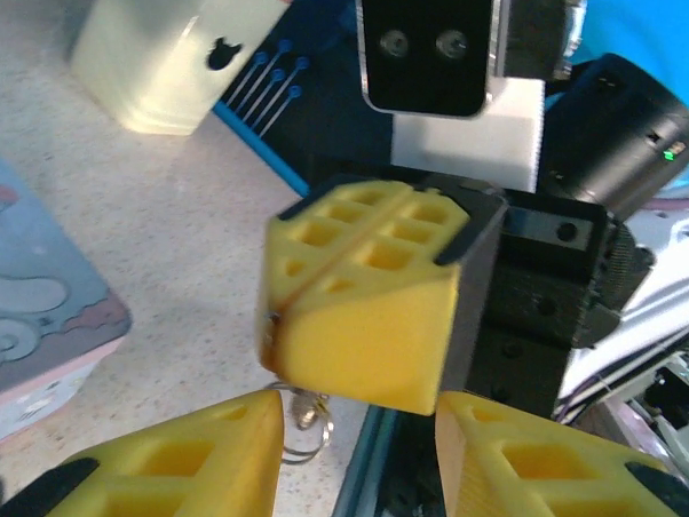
* **pixel x=242, y=477 camera distance (mm):** 65
* **sensor-to-pixel x=38, y=367 distance (mm):** 184
* **pixel x=193, y=238 depth value (mm):** 428
* **deeper object, pixel x=335, y=303 vs pixel x=602, y=183:** pixel x=602, y=183
* **how much farther pixel x=222, y=120 is than pixel x=268, y=458 (mm):** 602
